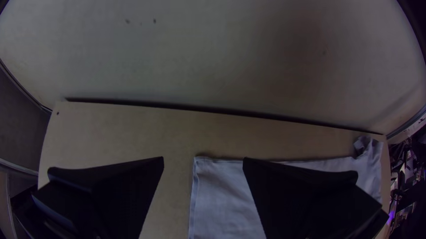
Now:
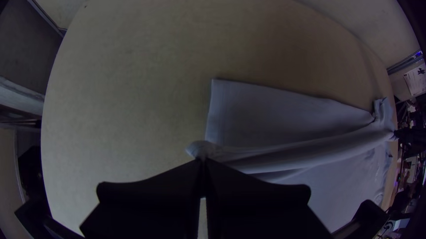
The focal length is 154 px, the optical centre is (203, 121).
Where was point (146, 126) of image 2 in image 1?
out of view
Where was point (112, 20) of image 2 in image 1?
[82, 164]
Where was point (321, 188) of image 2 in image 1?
out of view
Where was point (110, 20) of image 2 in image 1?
[80, 162]
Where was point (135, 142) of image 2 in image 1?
out of view
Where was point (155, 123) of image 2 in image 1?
out of view
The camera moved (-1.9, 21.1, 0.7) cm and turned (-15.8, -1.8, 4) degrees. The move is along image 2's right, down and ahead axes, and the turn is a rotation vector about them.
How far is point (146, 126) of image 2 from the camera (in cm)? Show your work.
Same point in image 1: out of view, so can't triangulate
Depth by eye ≈ 17.3 cm
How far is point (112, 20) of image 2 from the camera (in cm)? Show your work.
Same point in image 1: (82, 164)
Lens distortion: too large to triangulate
Depth by eye ≈ 19.3 cm
